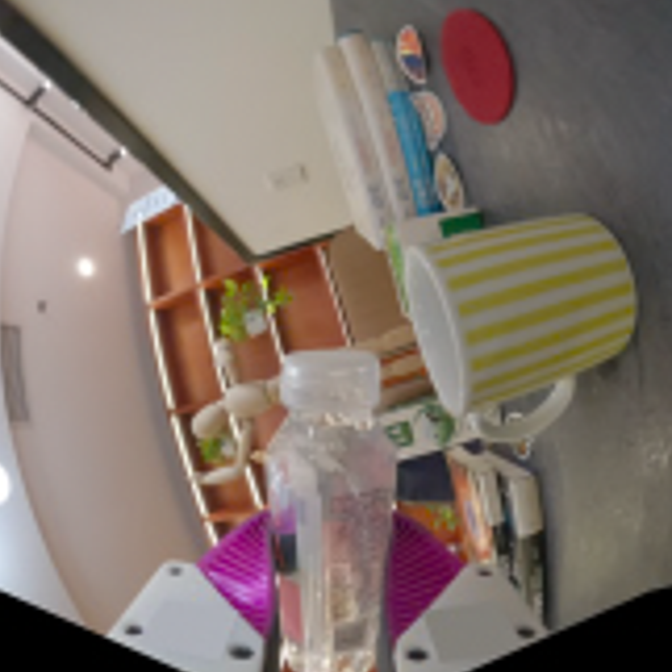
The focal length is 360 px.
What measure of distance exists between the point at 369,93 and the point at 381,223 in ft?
0.45

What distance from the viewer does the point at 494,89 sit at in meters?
0.16

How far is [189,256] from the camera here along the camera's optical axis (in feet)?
8.53

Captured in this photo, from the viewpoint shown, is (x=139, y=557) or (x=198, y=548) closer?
(x=139, y=557)

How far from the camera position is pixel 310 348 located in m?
2.44

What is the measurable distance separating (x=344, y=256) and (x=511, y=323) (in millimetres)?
950

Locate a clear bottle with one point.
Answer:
(336,519)

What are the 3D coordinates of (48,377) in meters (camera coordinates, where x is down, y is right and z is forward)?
(0.181, -1.489, 1.435)

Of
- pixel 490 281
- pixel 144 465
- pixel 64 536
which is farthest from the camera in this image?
pixel 144 465

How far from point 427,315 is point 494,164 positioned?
0.13 m

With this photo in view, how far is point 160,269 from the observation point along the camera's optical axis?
2.62 m

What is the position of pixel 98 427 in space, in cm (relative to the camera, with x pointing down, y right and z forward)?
(49.8, -136.0, 171.1)

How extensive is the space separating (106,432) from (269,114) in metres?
1.94

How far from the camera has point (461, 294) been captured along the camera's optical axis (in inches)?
4.89

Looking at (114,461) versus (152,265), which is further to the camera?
(152,265)

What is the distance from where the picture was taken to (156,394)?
95.21 inches

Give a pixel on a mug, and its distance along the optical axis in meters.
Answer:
(528, 310), 0.122 meters

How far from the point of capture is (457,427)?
0.35 metres

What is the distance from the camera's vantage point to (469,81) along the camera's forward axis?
0.608 feet
